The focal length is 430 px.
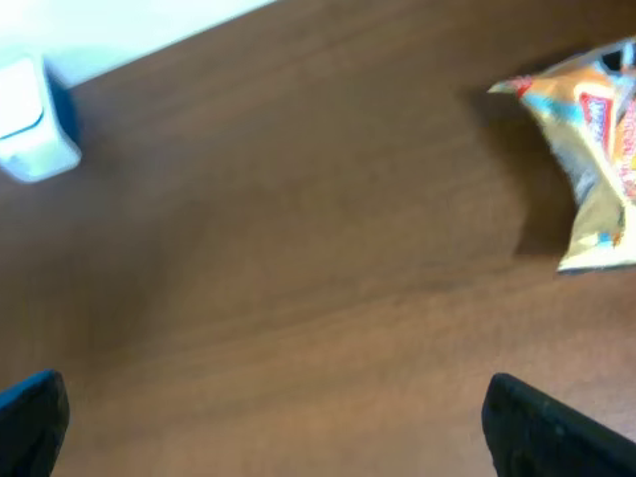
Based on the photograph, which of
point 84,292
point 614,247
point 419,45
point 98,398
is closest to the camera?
point 614,247

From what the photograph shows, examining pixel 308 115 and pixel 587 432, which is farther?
pixel 308 115

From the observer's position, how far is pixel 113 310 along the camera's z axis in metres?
0.44

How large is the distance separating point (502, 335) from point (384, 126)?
236 millimetres

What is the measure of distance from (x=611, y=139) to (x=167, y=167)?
0.43m

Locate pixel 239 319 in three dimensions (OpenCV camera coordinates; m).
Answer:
(-0.078, 0.079, 0.414)

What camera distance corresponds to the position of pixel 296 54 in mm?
524

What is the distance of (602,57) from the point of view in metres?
0.36

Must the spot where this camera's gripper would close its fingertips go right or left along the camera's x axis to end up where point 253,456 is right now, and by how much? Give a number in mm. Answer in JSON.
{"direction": "left", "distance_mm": 46}

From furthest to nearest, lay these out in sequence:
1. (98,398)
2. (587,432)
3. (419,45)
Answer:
(419,45) > (98,398) > (587,432)

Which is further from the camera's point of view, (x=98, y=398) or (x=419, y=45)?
(x=419, y=45)

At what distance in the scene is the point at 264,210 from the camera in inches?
17.86

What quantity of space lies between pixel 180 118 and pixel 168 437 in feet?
1.19

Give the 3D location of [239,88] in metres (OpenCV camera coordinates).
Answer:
(-0.098, -0.185, 0.520)

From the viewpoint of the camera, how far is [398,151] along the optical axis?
0.45 m

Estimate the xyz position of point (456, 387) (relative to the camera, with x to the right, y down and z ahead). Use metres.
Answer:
(0.113, 0.123, 0.367)

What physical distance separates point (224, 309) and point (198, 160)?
0.18 meters

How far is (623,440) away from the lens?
2.78 inches

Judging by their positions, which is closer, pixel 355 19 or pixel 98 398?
pixel 98 398

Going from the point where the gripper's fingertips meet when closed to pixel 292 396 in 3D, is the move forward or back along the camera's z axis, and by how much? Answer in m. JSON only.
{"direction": "forward", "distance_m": 0.288}

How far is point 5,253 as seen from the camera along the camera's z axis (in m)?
0.49

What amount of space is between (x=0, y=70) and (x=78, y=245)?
234 millimetres

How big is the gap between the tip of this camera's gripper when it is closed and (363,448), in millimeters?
304

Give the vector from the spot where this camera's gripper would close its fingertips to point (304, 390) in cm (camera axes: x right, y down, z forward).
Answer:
(-0.3, 10.0, 28.9)

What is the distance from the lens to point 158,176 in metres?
0.49

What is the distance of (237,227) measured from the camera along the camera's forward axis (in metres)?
0.45
